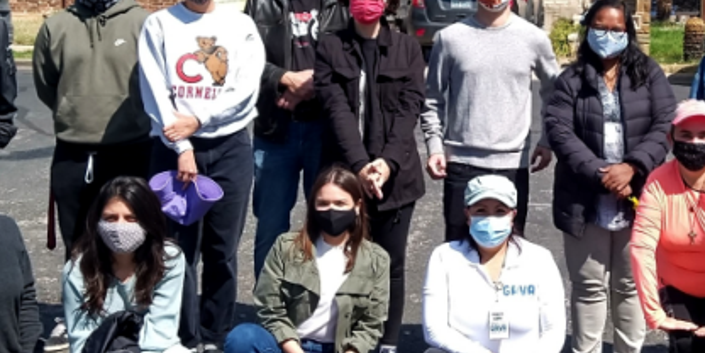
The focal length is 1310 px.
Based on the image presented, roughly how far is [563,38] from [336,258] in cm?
1759

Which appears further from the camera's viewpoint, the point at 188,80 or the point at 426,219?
the point at 426,219

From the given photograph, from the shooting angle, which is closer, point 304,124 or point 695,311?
point 695,311

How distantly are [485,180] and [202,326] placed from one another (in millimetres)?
1673

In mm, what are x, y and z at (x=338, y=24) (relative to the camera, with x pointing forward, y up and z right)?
(5933, 686, -64)

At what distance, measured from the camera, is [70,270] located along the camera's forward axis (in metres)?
4.95

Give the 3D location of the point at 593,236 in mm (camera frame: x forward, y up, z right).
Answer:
(5469, -253, 1012)

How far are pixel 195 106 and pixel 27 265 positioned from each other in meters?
1.02

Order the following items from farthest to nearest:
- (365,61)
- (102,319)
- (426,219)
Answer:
(426,219) > (365,61) > (102,319)

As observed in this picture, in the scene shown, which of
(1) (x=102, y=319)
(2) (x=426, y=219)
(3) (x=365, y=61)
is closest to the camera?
(1) (x=102, y=319)

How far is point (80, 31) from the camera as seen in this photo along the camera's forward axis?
19.6ft

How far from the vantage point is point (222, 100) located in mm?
5648

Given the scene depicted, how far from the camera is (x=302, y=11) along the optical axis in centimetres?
601

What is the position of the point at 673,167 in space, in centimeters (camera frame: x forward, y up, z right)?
(504, 3, 125)

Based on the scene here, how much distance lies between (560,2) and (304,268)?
24.9 metres

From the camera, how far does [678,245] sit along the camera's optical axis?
4.97 m

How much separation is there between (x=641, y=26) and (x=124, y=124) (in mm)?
20657

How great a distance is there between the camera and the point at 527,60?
219 inches

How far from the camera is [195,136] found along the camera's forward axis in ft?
18.7

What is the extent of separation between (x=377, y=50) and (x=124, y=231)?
153 centimetres

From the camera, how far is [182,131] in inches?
220

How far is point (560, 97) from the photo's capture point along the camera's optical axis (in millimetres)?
5516
